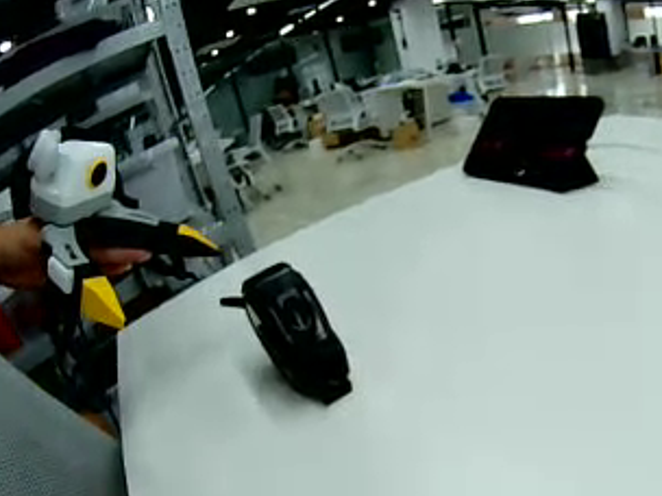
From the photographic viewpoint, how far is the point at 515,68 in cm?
504.2

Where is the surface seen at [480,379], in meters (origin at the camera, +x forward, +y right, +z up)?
(0.277, 0.095, -0.085)

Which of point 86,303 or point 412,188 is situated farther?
point 412,188

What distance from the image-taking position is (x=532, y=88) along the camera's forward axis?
4543 mm

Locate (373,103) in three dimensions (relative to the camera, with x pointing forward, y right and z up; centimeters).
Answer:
(443.4, 36.3, 144.4)

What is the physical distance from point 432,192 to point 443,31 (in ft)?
18.581

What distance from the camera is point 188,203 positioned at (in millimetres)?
1277

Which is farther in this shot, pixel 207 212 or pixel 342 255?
pixel 207 212

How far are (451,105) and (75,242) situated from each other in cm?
472.4

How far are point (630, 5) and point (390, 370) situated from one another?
20.609 feet

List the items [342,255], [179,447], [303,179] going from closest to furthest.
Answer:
[179,447] < [342,255] < [303,179]

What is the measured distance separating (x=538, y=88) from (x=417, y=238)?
15.837 feet

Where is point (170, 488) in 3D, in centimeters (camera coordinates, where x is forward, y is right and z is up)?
(27.5, -11.9, -15.6)

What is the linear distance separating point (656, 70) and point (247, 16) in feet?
16.592

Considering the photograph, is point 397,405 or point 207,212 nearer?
point 397,405

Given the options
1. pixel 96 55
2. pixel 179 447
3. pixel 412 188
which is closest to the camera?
pixel 179 447

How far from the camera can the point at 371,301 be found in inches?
16.50

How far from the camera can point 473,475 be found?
21.1 centimetres

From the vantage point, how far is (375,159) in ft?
13.122

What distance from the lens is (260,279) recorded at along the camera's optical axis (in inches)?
12.84

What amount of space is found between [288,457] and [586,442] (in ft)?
0.591

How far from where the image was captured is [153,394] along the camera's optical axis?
1.297 ft

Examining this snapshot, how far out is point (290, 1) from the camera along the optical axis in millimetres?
5289
